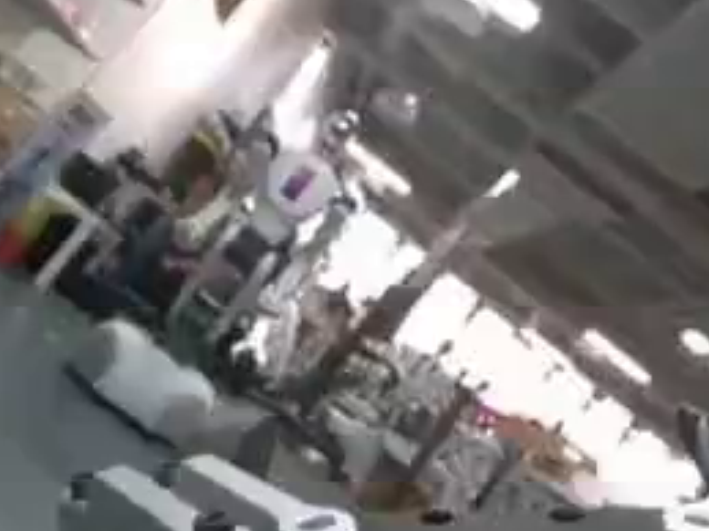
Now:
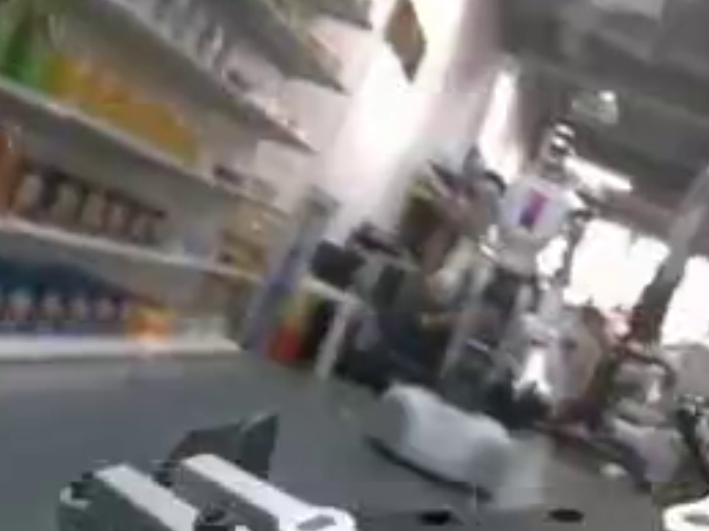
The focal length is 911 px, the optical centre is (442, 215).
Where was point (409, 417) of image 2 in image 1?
[116, 354]
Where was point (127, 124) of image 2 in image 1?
out of view
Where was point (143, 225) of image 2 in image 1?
out of view
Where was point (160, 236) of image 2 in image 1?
out of view
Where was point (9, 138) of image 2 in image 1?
out of view
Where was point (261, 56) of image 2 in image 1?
out of view
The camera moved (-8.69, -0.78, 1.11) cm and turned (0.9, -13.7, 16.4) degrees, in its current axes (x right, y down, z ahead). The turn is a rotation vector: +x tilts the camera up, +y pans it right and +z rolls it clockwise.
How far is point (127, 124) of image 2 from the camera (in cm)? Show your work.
Same point in image 1: out of view, so can't triangulate
Depth ≈ 262.9 cm
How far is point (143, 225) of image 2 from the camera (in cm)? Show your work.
Same point in image 1: out of view, so can't triangulate
Depth ≈ 323.3 cm
